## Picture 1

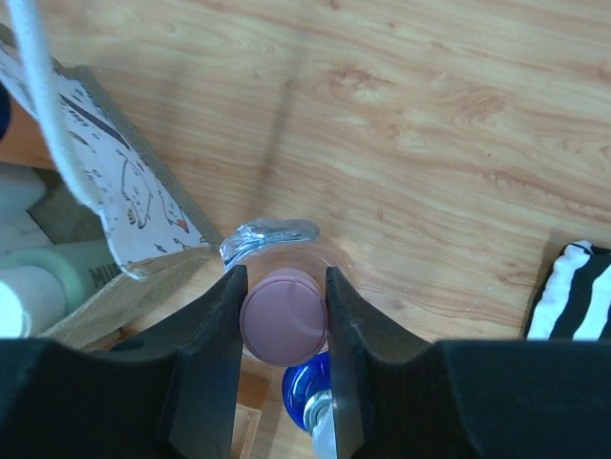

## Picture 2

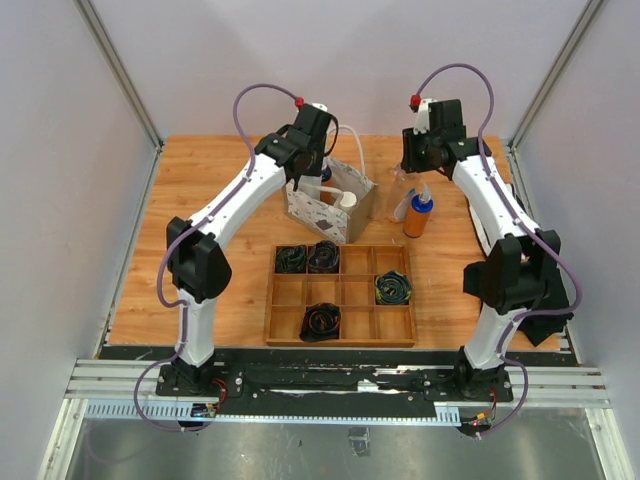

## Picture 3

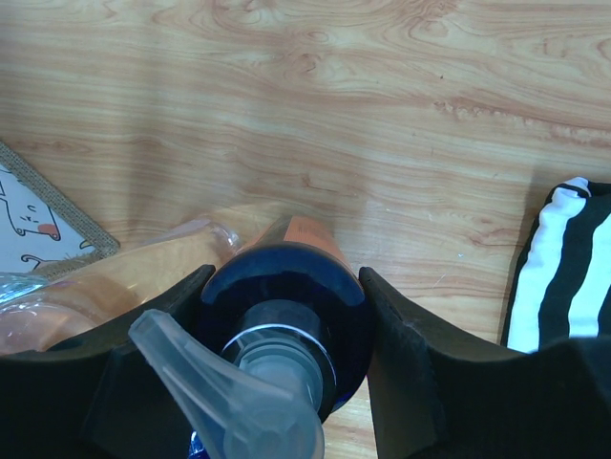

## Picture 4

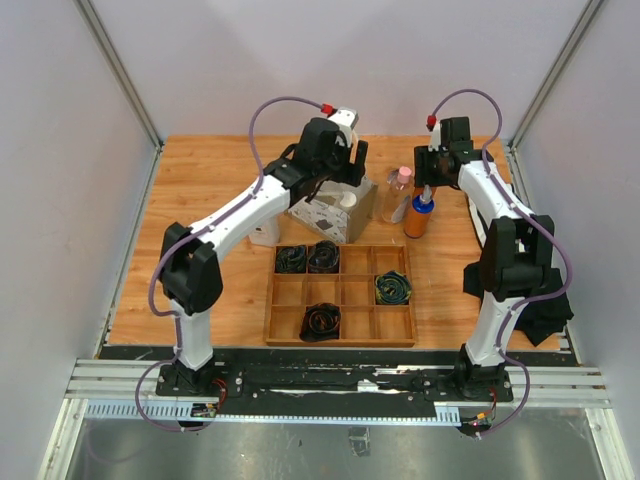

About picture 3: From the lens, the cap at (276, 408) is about 7.0 cm away.
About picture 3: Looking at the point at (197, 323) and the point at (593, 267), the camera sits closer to the point at (197, 323).
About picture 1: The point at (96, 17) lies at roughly 34.0 cm from the camera.
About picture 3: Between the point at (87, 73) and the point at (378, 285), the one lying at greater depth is the point at (87, 73).
